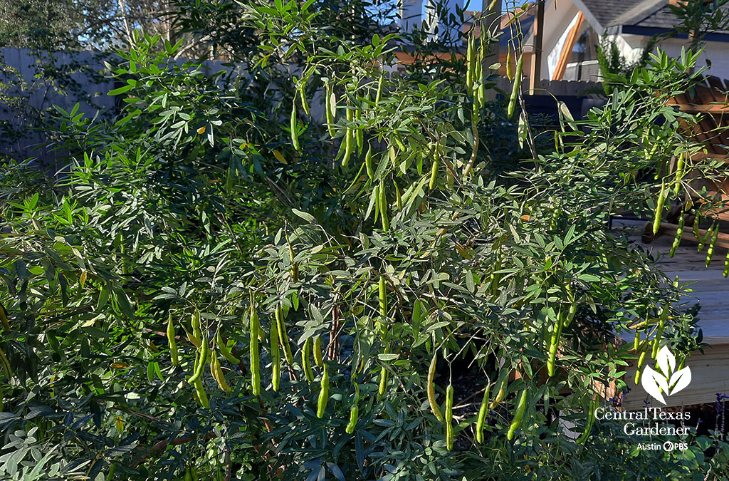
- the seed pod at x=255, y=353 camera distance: 141 cm
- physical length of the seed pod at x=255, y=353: 15 cm
